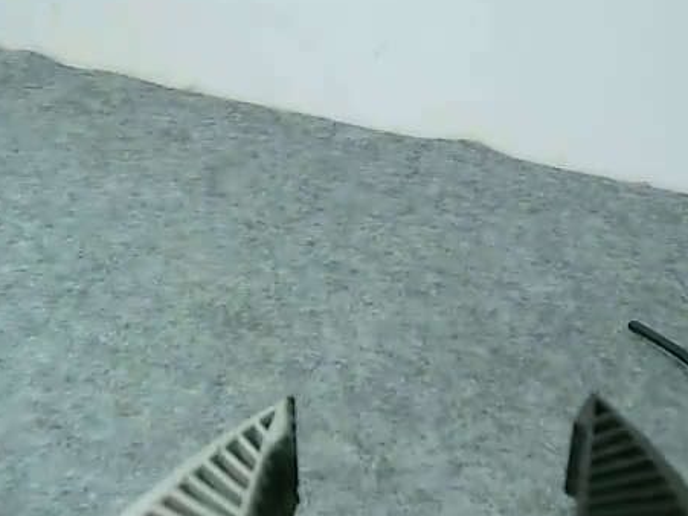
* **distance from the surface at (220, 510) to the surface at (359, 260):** 25.8 centimetres.
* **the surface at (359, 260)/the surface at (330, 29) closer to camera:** The surface at (359, 260).
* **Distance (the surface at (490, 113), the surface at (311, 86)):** 11.3 centimetres.
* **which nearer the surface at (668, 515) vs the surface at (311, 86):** The surface at (668, 515).
